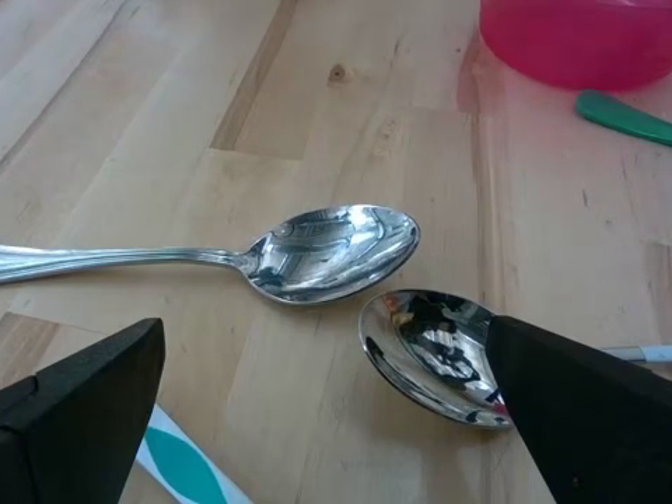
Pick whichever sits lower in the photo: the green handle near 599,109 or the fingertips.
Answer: In the photo, the fingertips appear lower than the green handle near 599,109.
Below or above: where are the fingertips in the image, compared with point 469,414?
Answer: In the image, the fingertips are above point 469,414.
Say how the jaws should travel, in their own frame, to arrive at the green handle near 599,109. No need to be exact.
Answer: You'd move 14 cm to the right, 5 cm up and 12 cm forward.
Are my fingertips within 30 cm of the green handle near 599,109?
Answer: Yes
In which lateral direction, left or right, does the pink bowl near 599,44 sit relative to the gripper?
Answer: Right, no doubt.
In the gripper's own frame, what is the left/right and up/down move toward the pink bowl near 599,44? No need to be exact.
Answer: The sideways and vertical offset from the gripper's axis to the pink bowl near 599,44 is 12 cm to the right and 7 cm up.
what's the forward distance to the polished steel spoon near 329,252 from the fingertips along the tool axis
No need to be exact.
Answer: 5 cm.
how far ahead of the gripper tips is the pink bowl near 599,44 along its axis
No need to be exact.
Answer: Estimated 11 cm.
